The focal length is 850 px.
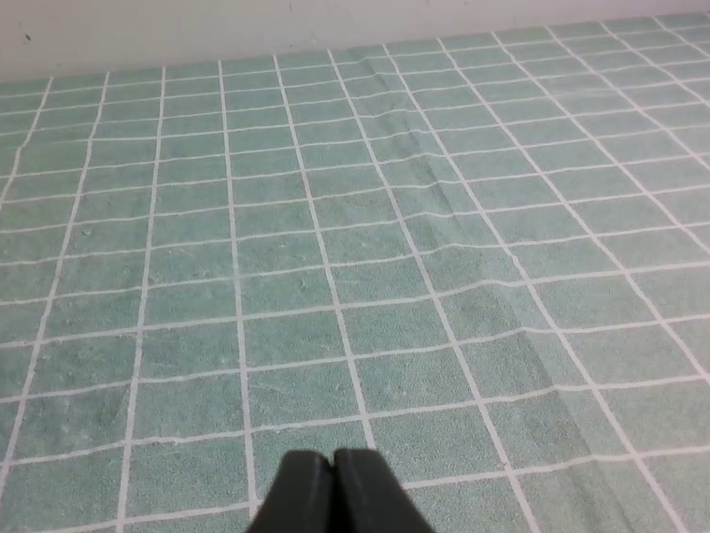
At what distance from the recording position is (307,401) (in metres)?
0.368

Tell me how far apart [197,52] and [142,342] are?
42.2 centimetres

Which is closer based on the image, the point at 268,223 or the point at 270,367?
the point at 270,367

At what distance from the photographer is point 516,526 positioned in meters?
0.304

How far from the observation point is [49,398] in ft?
1.223

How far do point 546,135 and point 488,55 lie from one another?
0.170 m

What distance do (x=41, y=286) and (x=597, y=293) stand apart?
29.2cm

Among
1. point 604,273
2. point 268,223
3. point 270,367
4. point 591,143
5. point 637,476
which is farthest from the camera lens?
point 591,143

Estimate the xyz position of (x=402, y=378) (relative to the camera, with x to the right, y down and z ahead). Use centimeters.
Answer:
(2.1, 5.0, 37.9)

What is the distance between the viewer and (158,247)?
0.485 meters

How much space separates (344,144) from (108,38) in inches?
10.78

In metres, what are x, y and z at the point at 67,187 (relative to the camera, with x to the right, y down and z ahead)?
(-0.191, -0.053, 0.556)

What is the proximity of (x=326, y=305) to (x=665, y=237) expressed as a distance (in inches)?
7.62

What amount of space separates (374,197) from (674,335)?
20.3 centimetres

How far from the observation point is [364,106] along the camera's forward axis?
2.168 ft

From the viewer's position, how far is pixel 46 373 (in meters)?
0.389

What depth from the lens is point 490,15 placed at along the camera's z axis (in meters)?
0.788

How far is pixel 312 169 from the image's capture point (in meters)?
0.571

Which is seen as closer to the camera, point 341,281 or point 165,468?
point 165,468

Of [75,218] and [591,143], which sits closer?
[75,218]

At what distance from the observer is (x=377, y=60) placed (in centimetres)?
74.9

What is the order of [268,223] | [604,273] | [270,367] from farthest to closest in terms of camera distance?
1. [268,223]
2. [604,273]
3. [270,367]

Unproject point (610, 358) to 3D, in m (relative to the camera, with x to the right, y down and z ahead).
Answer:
(0.114, 0.042, 0.388)
